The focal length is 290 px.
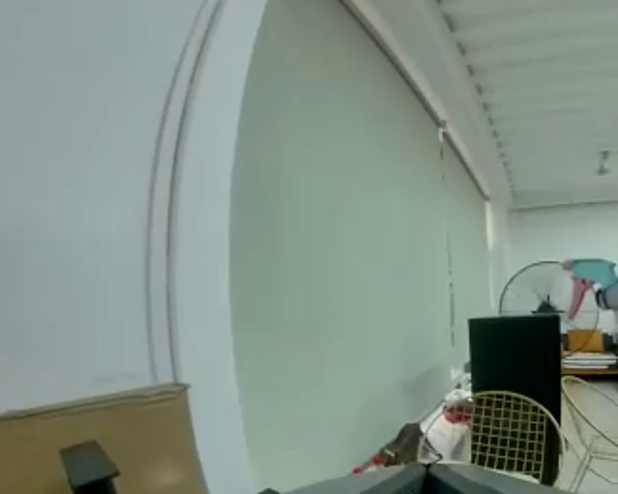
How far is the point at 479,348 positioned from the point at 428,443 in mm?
531

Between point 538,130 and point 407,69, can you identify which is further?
point 538,130

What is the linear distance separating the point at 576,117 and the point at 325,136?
2.631m

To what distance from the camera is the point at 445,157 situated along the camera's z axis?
2216mm

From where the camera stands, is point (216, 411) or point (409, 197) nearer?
point (216, 411)

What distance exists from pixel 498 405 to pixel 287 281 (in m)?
0.987

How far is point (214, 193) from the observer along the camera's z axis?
1.723ft

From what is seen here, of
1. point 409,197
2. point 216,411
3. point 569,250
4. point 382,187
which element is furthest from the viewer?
point 569,250

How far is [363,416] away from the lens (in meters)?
0.985

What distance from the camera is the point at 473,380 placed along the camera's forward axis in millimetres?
994

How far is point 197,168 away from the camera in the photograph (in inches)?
20.04

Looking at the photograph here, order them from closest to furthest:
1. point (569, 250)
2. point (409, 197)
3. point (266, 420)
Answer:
point (266, 420)
point (409, 197)
point (569, 250)

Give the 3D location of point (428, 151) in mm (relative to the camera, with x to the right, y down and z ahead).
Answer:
(776, -700, 1922)

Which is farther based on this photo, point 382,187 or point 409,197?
point 409,197

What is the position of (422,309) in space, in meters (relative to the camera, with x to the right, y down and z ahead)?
(0.629, 0.346, 1.522)

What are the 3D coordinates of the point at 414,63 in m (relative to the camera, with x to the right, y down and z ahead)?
(0.553, -1.168, 1.660)

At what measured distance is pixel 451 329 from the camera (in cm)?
186.0

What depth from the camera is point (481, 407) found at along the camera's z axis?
94.2 cm

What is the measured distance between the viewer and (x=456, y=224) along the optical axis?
2.247 metres

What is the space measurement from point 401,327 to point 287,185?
850mm

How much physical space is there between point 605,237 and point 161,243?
491.8cm

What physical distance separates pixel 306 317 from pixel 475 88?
2.360 meters

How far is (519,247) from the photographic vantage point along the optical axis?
3.630 m
